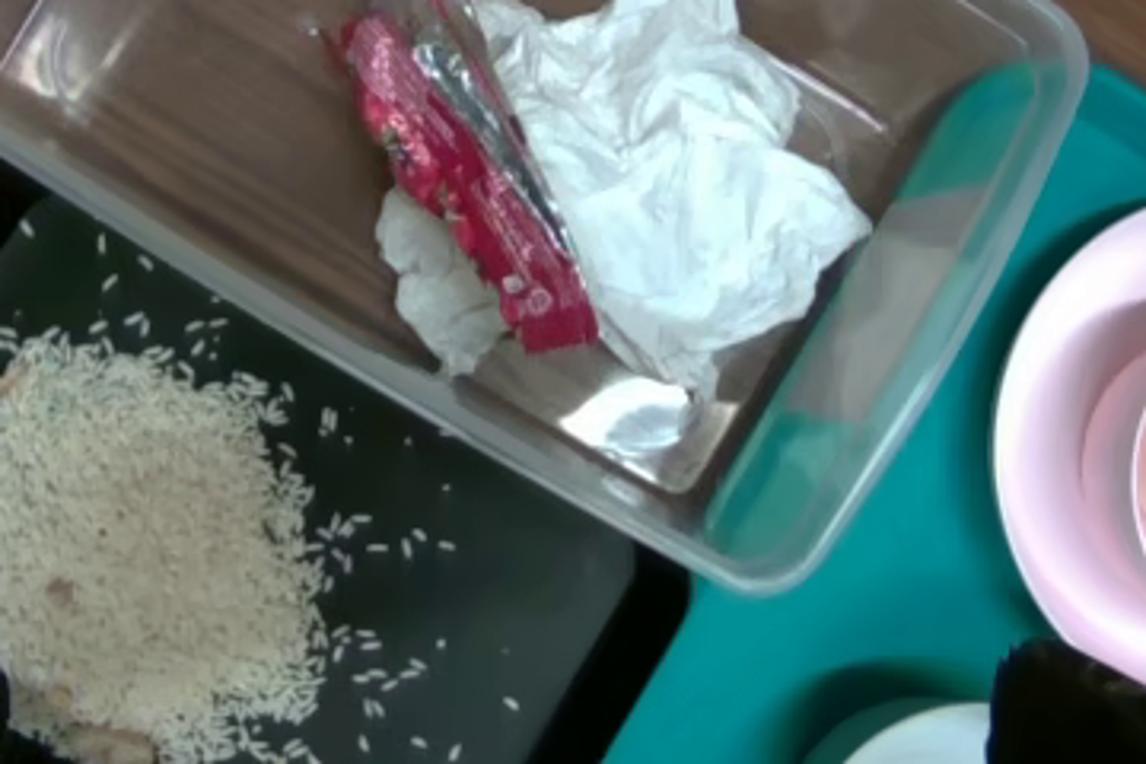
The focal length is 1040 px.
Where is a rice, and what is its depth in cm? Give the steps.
Position in the image: (135, 536)
Edges: (67, 753), (206, 387)
Size in the image = √((206 − 67)² + (753 − 387)²) = 392 px
Real size ≈ 13.2 cm
Depth = focal length × real size ÷ size in the image = 1040 × 13.2 ÷ 392 = 35.0 cm
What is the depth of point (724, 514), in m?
0.350
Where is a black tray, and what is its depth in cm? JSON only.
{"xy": [501, 600], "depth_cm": 36.3}
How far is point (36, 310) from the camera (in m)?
0.358
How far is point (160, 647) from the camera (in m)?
0.352
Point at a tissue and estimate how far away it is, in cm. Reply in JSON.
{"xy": [676, 154], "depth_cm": 33.7}
